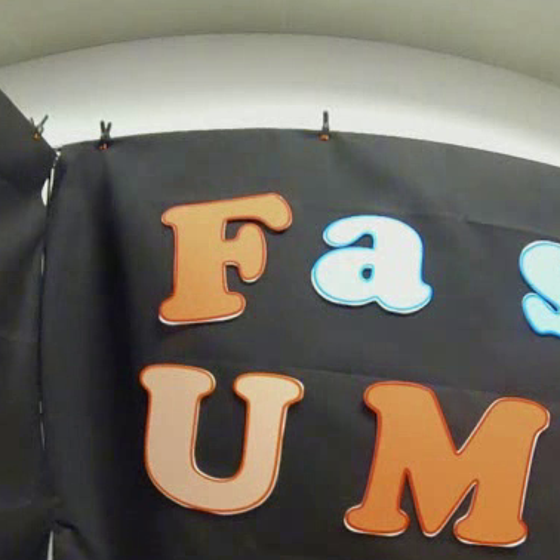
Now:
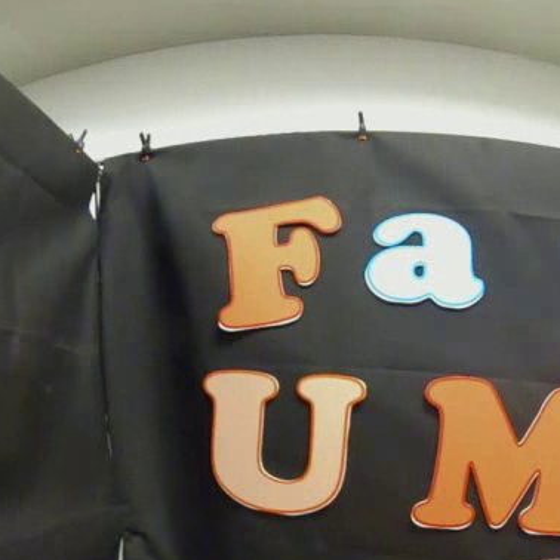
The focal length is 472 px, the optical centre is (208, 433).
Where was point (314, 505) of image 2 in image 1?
[246, 505]
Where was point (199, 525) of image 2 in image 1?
[130, 520]
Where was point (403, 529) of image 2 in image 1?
[335, 533]
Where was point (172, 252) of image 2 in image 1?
[119, 242]
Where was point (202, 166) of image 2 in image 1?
[158, 157]
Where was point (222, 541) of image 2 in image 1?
[153, 538]
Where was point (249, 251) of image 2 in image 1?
[196, 244]
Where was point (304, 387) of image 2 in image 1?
[241, 385]
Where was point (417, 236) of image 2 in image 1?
[367, 238]
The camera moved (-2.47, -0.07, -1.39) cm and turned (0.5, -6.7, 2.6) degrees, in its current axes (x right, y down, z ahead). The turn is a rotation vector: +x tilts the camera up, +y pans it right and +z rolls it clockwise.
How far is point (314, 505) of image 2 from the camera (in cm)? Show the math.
Same point in image 1: (246, 505)
Lens distortion: too large to triangulate
Depth by eye ≈ 91.4 cm
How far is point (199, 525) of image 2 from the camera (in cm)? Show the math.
Same point in image 1: (130, 520)
Lens distortion: too large to triangulate
Depth by eye ≈ 107.4 cm
